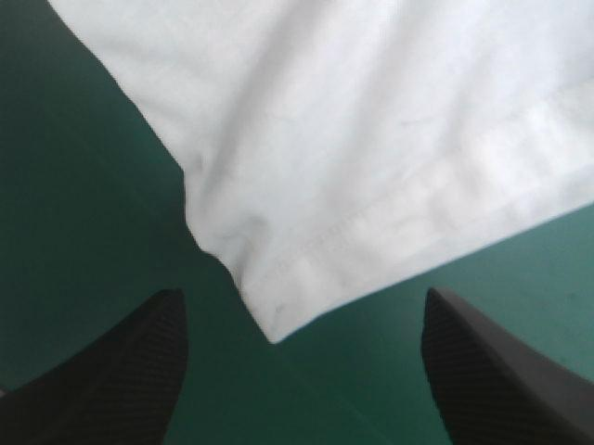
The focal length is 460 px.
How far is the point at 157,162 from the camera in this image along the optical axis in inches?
6.08

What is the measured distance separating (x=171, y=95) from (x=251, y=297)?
72 mm

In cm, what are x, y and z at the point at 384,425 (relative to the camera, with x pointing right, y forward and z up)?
(3.3, 17.0, -8.3)

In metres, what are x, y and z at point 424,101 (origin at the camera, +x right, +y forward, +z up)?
(0.040, 0.144, 0.031)

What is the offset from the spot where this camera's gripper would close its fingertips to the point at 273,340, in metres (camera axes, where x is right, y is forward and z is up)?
(-0.009, 0.038, -0.017)

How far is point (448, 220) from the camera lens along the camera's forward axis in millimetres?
152

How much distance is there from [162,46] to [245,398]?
126 millimetres

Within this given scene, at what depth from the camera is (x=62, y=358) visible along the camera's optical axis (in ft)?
0.56

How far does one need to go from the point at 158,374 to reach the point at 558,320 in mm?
132

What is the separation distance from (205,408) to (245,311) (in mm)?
42

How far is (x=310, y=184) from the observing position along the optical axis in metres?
0.15

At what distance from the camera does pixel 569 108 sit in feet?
0.47

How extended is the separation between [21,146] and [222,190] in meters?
0.07

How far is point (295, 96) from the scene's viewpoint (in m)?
0.14

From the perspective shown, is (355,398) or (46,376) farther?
(355,398)

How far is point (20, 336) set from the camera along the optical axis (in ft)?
0.56

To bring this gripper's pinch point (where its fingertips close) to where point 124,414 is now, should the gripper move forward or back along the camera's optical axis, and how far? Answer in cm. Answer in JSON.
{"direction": "back", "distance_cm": 3.8}

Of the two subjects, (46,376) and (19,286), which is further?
(19,286)

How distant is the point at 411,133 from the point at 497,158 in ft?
0.09

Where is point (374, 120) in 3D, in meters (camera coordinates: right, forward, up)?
(0.025, 0.147, 0.026)

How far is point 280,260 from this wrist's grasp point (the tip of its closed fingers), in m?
0.04

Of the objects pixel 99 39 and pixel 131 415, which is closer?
pixel 131 415

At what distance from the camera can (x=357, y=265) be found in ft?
0.52

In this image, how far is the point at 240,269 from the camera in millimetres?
157

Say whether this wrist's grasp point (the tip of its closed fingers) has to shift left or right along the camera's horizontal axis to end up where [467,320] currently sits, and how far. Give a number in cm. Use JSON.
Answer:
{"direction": "right", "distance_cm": 3.5}
